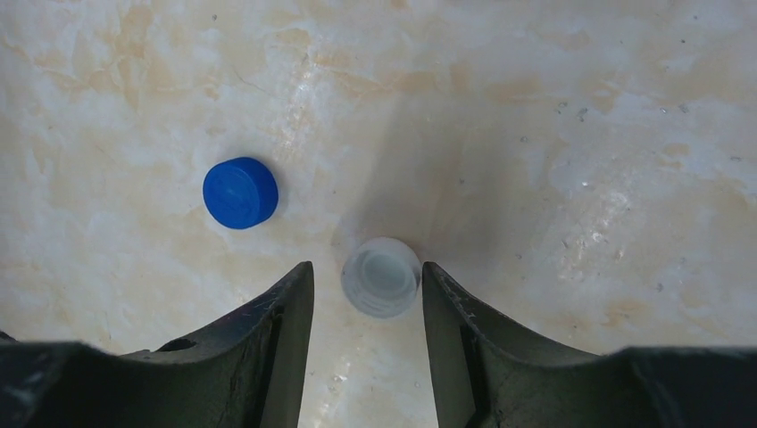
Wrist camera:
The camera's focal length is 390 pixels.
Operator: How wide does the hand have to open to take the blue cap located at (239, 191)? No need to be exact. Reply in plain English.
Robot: It measures about 3 cm.
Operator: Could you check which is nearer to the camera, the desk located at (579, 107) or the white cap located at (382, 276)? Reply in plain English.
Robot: It looks like the desk is nearer.
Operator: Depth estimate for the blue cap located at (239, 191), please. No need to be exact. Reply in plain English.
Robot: 16 cm.
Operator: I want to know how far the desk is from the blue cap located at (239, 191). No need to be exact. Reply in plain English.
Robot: Close to 13 cm.
